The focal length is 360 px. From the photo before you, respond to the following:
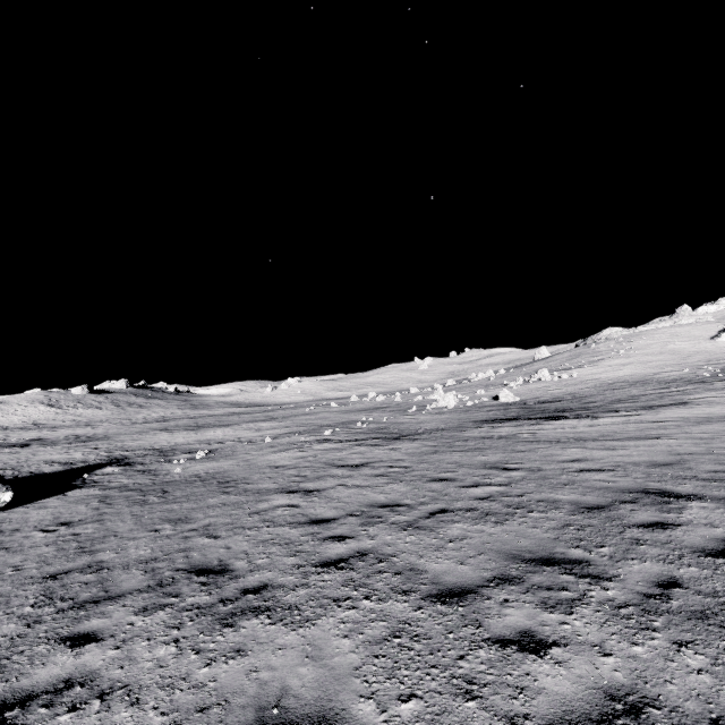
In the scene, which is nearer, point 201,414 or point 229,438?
point 229,438

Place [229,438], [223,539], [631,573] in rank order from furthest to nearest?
[229,438] > [223,539] > [631,573]

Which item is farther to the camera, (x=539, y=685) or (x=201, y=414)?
(x=201, y=414)

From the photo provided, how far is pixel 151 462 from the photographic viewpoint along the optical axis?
21.7 meters

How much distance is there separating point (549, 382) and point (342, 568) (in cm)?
4342

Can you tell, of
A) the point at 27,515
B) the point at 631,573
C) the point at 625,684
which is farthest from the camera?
the point at 27,515

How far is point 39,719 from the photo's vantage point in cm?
374

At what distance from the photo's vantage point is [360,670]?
387 cm

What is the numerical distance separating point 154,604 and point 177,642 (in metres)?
1.35

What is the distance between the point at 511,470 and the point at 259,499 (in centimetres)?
758

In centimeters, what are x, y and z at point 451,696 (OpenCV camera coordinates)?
(84, 315, 343)

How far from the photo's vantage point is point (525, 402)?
30.8m

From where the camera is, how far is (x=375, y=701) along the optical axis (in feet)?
11.4

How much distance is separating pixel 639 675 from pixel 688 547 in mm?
3119

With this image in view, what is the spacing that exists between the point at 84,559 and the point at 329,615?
21.6 ft

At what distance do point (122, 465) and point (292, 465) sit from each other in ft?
41.6

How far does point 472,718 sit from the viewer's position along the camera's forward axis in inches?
125

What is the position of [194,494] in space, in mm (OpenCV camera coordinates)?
(-5888, 4619, 12688)

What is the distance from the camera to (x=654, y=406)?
21.0 m

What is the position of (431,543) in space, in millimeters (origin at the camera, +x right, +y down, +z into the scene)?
(1250, 3296, 6613)

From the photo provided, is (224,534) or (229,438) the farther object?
(229,438)

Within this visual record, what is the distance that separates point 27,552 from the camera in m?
9.00

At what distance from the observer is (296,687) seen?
12.3 ft
